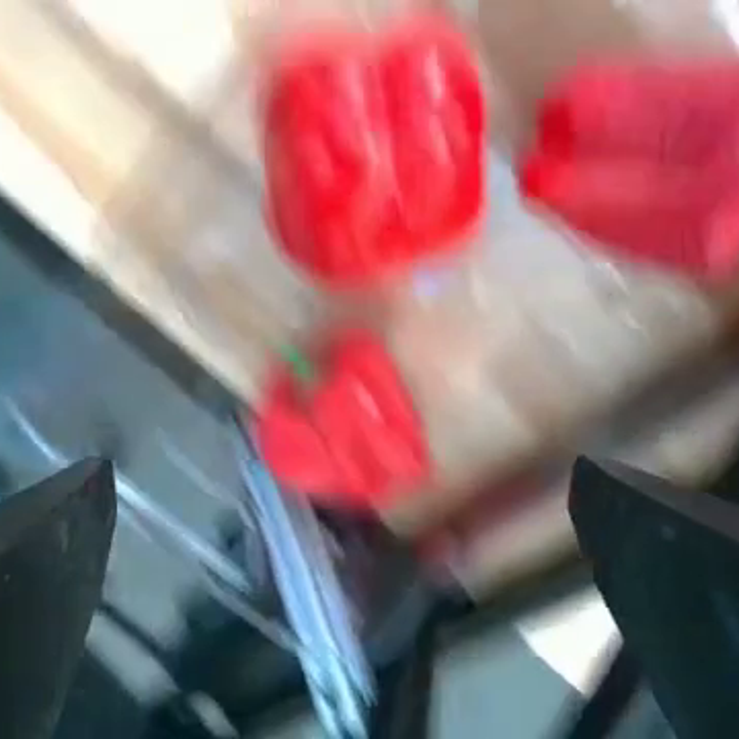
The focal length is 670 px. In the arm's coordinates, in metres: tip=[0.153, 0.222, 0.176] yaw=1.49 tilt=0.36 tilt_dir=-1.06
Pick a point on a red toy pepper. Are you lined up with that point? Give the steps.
Red toy pepper: at (374, 109)
Going straight down, the gripper lands at: (442, 242)
Gap right in the image ≈ -0.022 m
Gap up in the image ≈ 0.038 m
Image right, in the arm's axes = (cos(yaw), sin(yaw)) = (cos(1.49), sin(1.49)) = (0.081, 0.997)
Image up, in the arm's axes = (-sin(yaw), cos(yaw)) = (-0.997, 0.081)
Move = gap right × image right + gap up × image up = -0.022 × (0.081, 0.997) + 0.038 × (-0.997, 0.081) = (-0.040, -0.019) m
Target = tip + move = (0.153, 0.222) + (-0.040, -0.019) = (0.113, 0.203) m
Distance to move = √((-0.040)² + (-0.019)²) = 0.044 m
Lined up (within 0.02 m)? 0.044 ≥ 0.02, so no
